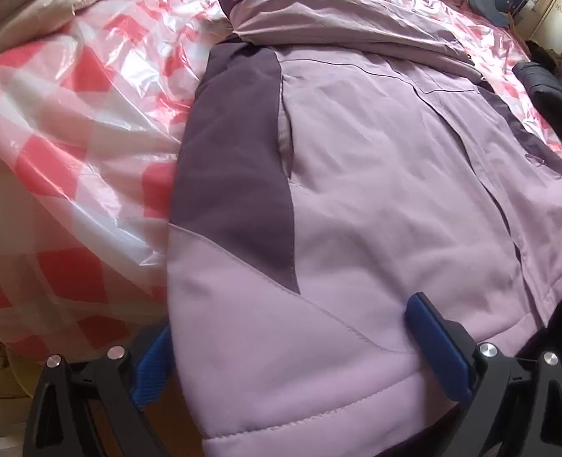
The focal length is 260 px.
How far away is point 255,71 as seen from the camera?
205mm

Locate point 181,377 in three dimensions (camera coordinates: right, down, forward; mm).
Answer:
(-37, 53, 78)

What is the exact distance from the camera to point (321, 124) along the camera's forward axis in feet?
0.544

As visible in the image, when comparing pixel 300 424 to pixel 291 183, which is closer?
pixel 300 424

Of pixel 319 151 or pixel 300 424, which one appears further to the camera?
pixel 319 151

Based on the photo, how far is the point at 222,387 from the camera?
73 millimetres

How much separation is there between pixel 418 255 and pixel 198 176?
0.122 metres

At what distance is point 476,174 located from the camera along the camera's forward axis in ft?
0.598

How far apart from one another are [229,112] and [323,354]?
15.6 cm

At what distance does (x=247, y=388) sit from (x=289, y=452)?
0.026m

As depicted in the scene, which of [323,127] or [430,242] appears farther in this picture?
[323,127]

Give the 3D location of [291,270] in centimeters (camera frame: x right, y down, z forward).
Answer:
(0.4, 1.7, 10.5)

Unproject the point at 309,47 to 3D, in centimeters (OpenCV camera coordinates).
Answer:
(3.2, -23.4, 27.5)

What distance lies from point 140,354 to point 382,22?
455mm

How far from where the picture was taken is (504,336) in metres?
0.102

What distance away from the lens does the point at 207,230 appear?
110 mm

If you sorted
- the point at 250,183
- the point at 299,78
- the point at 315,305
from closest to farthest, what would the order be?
the point at 315,305 → the point at 250,183 → the point at 299,78

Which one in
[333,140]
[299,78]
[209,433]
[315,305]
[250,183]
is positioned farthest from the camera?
[299,78]

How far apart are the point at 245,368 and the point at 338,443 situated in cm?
4.2

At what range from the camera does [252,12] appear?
26.3cm

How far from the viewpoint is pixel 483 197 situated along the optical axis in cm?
16.4

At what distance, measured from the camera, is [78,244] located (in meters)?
0.125

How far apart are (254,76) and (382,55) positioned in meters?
0.230
